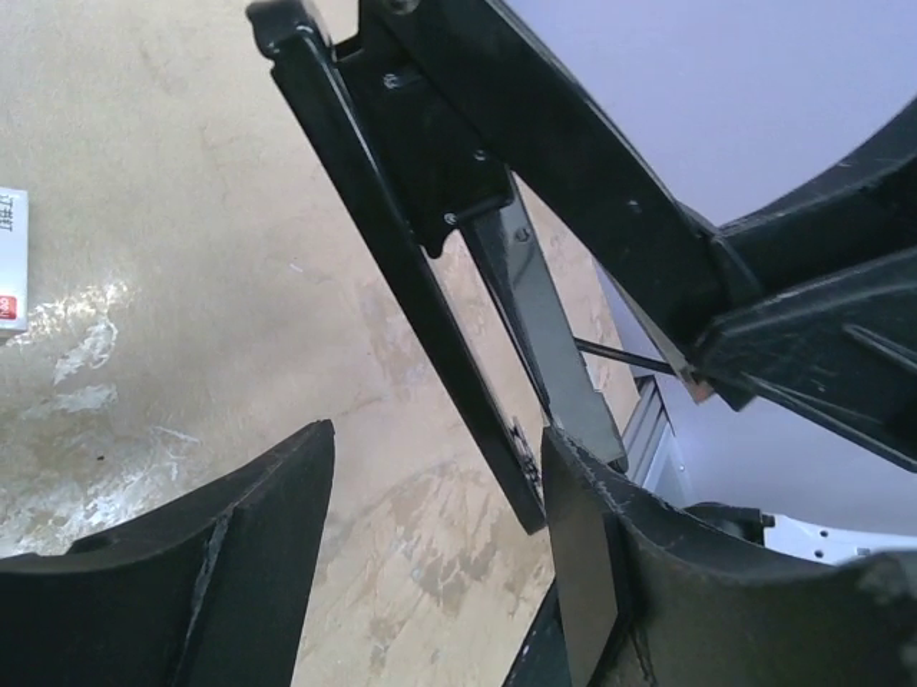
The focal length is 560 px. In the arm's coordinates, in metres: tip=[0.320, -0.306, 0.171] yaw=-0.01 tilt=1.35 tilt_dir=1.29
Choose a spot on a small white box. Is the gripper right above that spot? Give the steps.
Small white box: at (15, 292)
Spot straight below the gripper: (436, 440)
Error right in the picture: about -0.075 m
Error up in the picture: about 0.058 m
Picture right, in the arm's axes = (cos(yaw), sin(yaw)) = (cos(-0.01), sin(-0.01)) = (1.000, -0.010)
Picture up, in the arm's axes = (-sin(yaw), cos(yaw)) = (0.010, 1.000)
Move = error right * picture right + error up * picture up = -0.075 * (1.000, -0.010) + 0.058 * (0.010, 1.000) = (-0.074, 0.059) m
Goal = tip + move = (0.320, -0.306) + (-0.074, 0.059) = (0.246, -0.247) m
Length of the move = sqrt((-0.074)^2 + 0.059^2) = 0.095 m
Lined up (within 0.02 m)? 0.095 >= 0.02, so no
